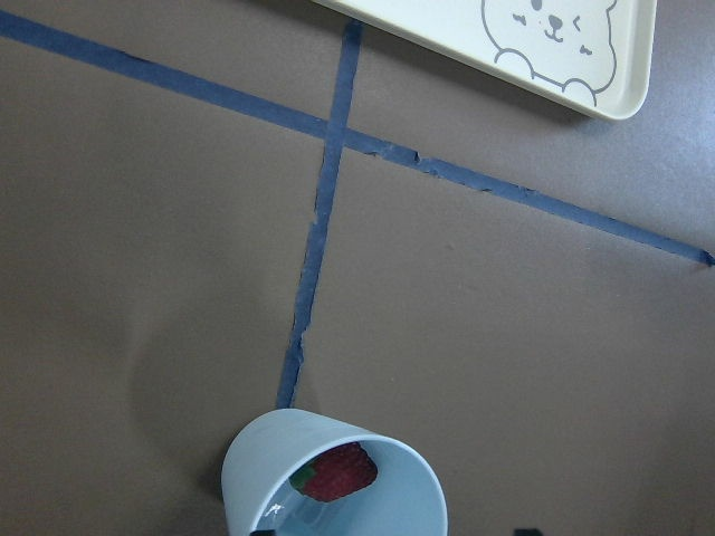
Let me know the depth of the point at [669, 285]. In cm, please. Approx. 37.1 cm
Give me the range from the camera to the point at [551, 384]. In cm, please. Approx. 32.3 cm
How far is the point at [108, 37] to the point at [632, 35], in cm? Approx. 32.7 cm
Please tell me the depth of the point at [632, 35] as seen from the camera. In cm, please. Approx. 35.2 cm
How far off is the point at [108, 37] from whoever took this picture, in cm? Approx. 21.7 cm
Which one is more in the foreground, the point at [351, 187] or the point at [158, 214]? The point at [158, 214]
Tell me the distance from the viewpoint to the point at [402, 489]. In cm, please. Approx. 20.9 cm
